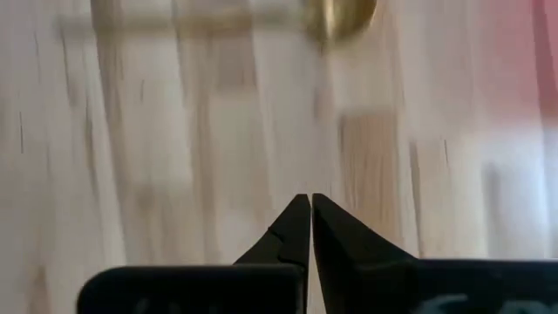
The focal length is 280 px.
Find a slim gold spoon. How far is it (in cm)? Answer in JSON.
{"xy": [332, 20], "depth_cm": 16.7}
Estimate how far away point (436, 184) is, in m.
0.189
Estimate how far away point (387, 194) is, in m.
0.185
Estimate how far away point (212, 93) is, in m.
0.168
